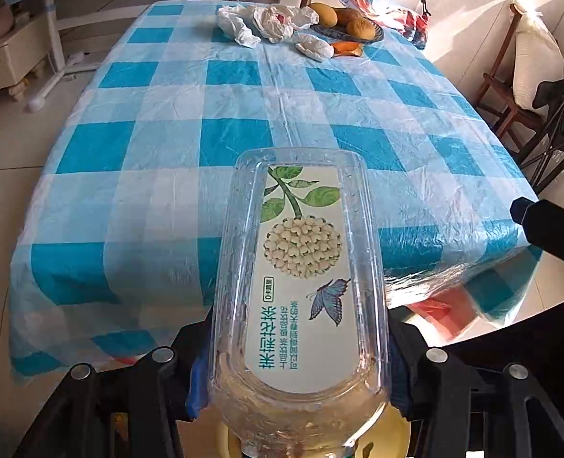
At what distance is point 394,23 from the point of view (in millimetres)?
822

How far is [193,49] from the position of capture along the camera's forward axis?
0.286 meters

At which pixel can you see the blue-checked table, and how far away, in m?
[184, 114], 0.219 m

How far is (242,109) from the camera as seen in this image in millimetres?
235

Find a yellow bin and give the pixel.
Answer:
(394, 443)

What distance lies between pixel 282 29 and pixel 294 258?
0.349 m

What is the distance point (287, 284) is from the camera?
80 millimetres

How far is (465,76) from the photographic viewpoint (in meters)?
1.054

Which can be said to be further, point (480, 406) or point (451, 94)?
point (451, 94)

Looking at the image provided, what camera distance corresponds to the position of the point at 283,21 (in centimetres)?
32.7

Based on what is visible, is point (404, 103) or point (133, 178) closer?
point (133, 178)

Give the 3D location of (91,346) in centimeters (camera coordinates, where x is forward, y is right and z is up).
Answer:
(20.9, -17.3, -10.6)

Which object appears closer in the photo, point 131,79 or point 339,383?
point 339,383

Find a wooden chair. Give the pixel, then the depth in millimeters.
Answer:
[514, 105], 856 millimeters

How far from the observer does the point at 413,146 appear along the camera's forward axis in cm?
25.1

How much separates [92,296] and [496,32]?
60.93 inches

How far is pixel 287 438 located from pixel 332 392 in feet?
0.060

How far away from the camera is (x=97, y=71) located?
0.779 feet

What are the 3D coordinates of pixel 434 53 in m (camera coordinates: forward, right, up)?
(0.972, 0.649, 0.757)
